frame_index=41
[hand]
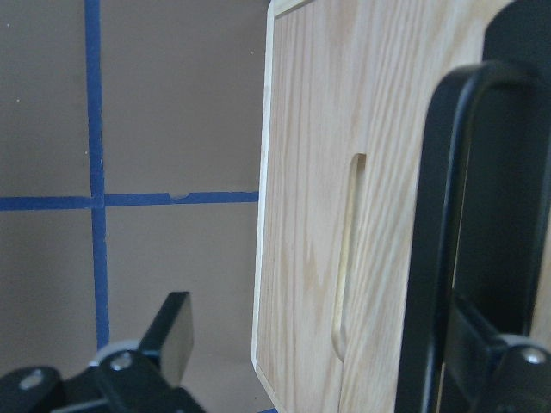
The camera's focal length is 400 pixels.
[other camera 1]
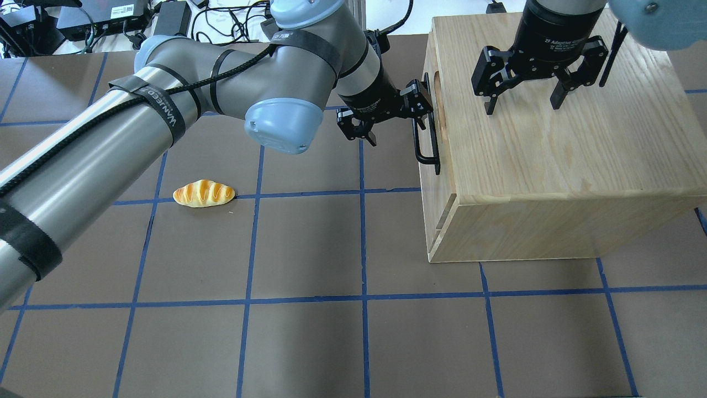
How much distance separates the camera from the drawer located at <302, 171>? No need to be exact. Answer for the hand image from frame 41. ~28 cm
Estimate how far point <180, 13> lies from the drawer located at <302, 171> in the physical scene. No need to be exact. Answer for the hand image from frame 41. ~15 cm
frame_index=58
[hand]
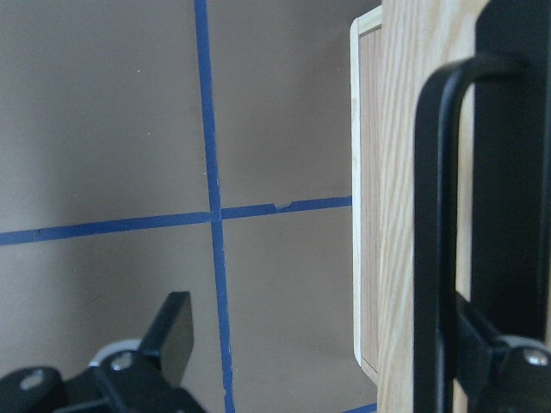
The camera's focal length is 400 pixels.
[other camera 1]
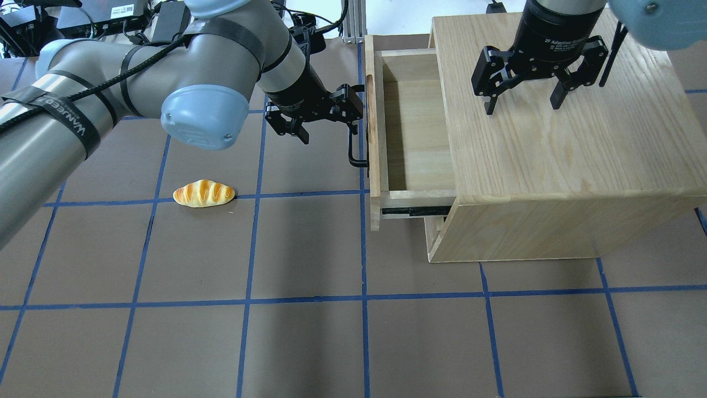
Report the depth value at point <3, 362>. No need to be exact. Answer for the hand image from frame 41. ~31 cm
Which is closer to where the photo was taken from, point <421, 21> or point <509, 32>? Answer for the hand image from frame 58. point <509, 32>
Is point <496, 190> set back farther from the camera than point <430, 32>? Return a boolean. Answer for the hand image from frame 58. false
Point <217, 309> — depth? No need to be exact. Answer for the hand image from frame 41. ~37 cm
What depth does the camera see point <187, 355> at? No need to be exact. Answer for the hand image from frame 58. ~14 cm
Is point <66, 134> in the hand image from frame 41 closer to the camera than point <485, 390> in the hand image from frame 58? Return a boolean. false
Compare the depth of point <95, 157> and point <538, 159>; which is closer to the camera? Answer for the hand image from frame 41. point <538, 159>
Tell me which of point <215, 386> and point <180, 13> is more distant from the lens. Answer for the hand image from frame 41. point <215, 386>
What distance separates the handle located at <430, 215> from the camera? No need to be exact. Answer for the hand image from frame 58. ~12 cm
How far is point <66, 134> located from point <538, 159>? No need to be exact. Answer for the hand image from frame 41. ~29 cm
